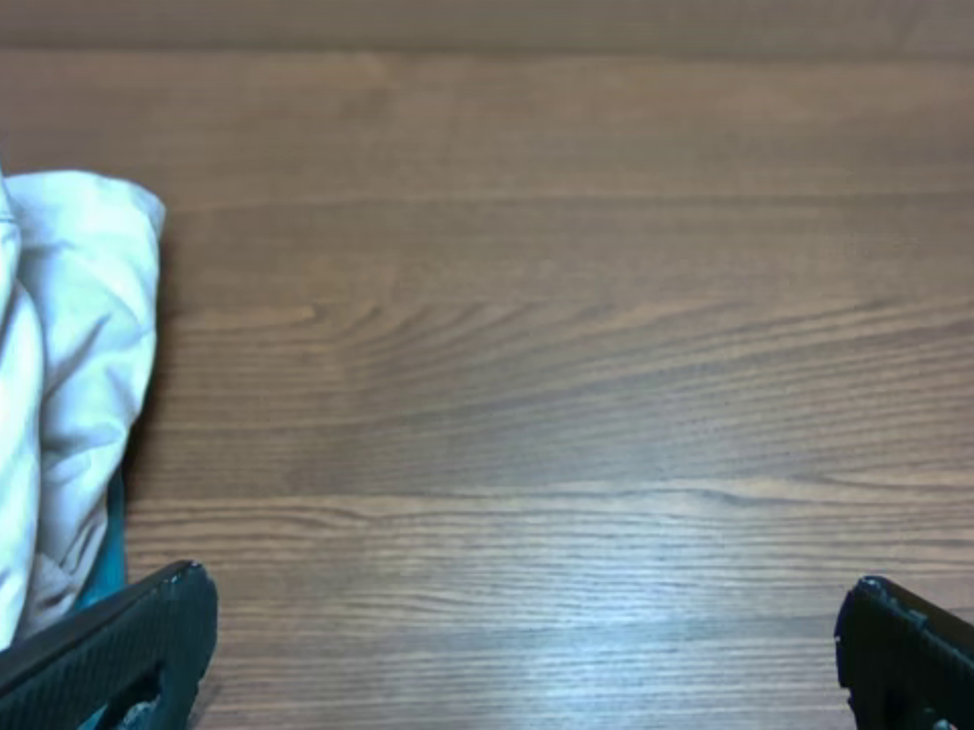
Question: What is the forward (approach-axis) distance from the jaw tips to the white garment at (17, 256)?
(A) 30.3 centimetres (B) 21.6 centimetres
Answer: (B)

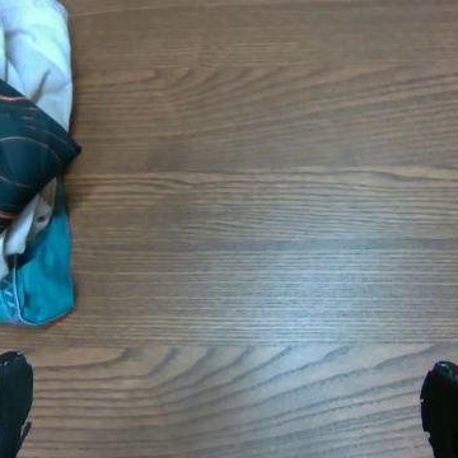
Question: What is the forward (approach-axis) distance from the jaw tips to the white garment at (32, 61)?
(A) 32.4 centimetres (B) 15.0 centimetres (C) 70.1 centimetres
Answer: (A)

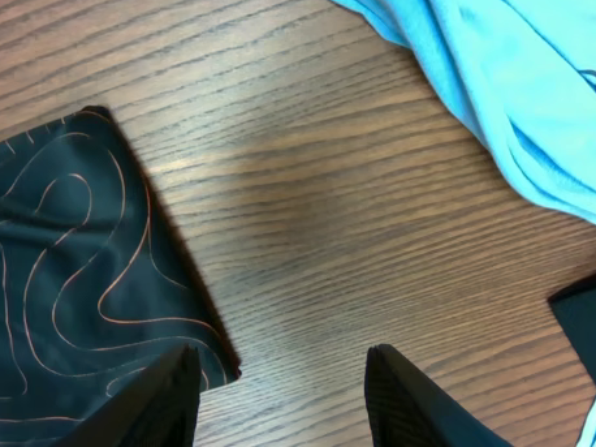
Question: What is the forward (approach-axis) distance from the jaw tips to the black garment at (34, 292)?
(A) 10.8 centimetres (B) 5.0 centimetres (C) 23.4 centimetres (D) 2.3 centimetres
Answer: (A)

